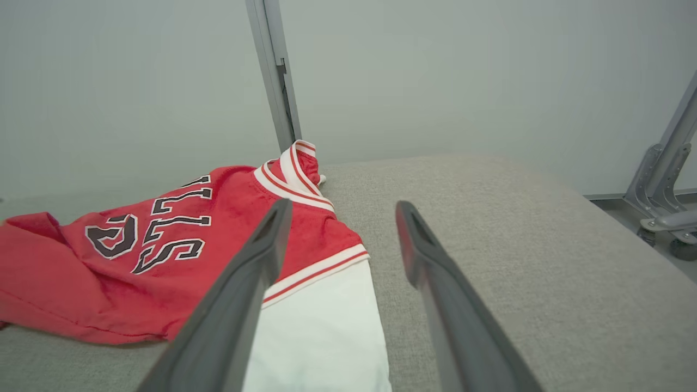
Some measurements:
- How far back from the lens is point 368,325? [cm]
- 18.9 centimeters
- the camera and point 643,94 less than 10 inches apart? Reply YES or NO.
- NO
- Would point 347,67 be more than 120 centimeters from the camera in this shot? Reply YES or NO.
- NO
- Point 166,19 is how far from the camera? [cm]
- 54.9 centimeters
